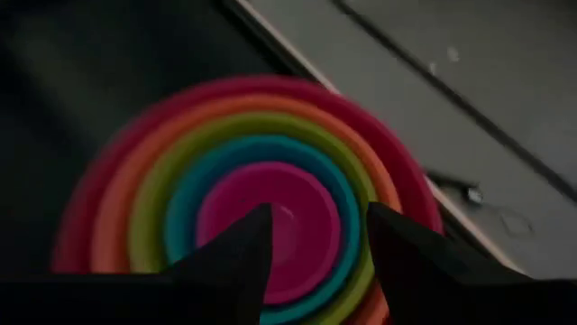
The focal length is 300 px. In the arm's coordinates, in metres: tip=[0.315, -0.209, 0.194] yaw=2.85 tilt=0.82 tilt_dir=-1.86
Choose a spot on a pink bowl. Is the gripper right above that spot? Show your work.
Pink bowl: pixel (271, 181)
Going straight down, the gripper lands at: (304, 262)
Error right in the image ≈ -0.026 m
Error up in the image ≈ 0.067 m
Image right, in the arm's axes = (cos(yaw), sin(yaw)) = (cos(2.85), sin(2.85)) = (-0.958, 0.287)
Image up, in the arm's axes = (-sin(yaw), cos(yaw)) = (-0.287, -0.958)
Move = error right · image right + error up · image up = -0.026 · (-0.958, 0.287) + 0.067 · (-0.287, -0.958) = (0.006, -0.072) m
Target = tip + move = (0.315, -0.209) + (0.006, -0.072) = (0.321, -0.281) m
Distance to move = √(0.006² + (-0.072)²) = 0.072 m
Lined up (within 0.02 m)? 0.072 ≥ 0.02, so no
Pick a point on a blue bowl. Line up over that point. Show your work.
Blue bowl: pixel (247, 150)
Going straight down, the gripper lands at: (304, 262)
Error right in the image ≈ -0.047 m
Error up in the image ≈ 0.091 m
Image right, in the arm's axes = (cos(yaw), sin(yaw)) = (cos(2.85), sin(2.85)) = (-0.958, 0.287)
Image up, in the arm's axes = (-sin(yaw), cos(yaw)) = (-0.287, -0.958)
Move = error right · image right + error up · image up = -0.047 · (-0.958, 0.287) + 0.091 · (-0.287, -0.958) = (0.019, -0.101) m
Target = tip + move = (0.315, -0.209) + (0.019, -0.101) = (0.334, -0.310) m
Distance to move = √(0.019² + (-0.101)²) = 0.103 m
Lined up to begin with (within 0.02 m)? 0.103 ≥ 0.02, so no
